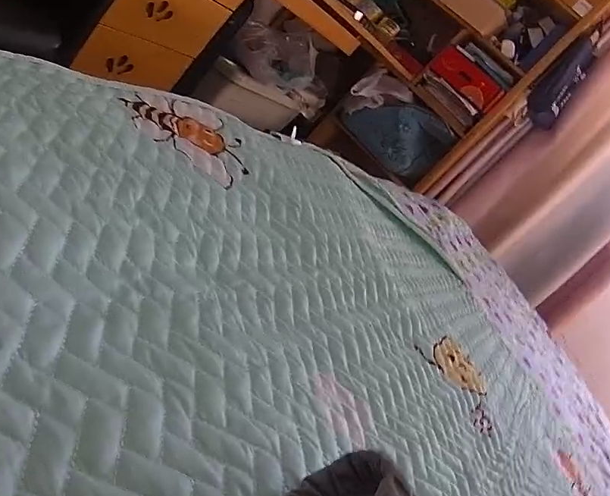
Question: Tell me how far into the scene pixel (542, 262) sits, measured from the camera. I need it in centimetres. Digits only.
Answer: 220.6

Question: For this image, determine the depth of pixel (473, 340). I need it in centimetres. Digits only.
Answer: 67.7

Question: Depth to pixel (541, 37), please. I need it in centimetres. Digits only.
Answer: 201.5

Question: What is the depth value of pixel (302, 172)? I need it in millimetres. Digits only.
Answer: 600

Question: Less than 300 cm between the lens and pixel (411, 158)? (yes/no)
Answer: Yes.

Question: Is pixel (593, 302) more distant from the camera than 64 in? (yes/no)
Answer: Yes.

